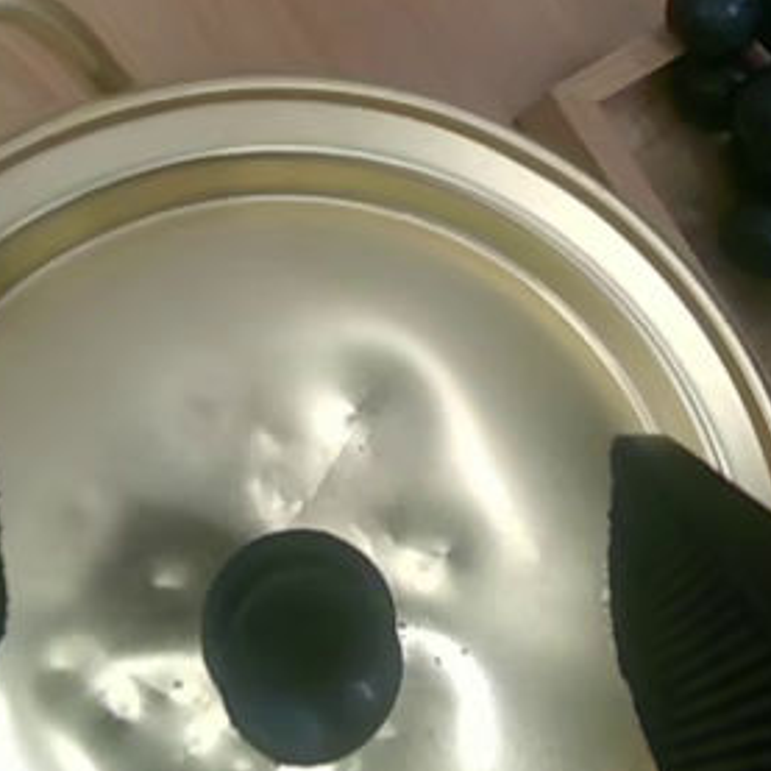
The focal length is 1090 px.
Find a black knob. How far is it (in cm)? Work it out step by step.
Position in the image: (301, 641)
Edge pixels: (279, 532), (325, 763)
Span in the image = sqrt((325 - 279)**2 + (763 - 532)**2) = 236 px
Physical span ~ 3.1 cm
Depth = focal length * physical span / span in the image = 1090 * 3.1 / 236 = 14.3 cm
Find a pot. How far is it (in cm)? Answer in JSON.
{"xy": [602, 360], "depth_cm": 18.4}
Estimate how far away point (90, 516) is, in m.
0.159
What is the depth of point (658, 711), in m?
0.101
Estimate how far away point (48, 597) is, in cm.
15.5
